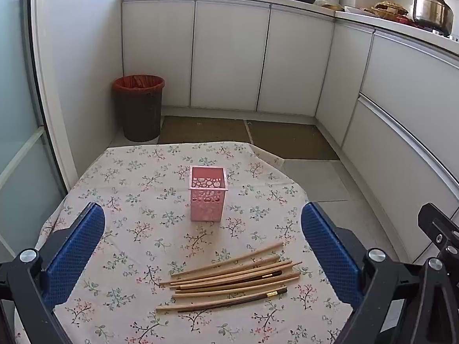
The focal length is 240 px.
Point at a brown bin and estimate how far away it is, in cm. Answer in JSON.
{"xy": [139, 107], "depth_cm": 113.7}
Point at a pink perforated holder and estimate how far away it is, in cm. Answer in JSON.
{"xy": [208, 194], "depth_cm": 46.8}
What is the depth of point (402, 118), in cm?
68.5
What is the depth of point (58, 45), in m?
0.628
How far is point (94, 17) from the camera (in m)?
0.838
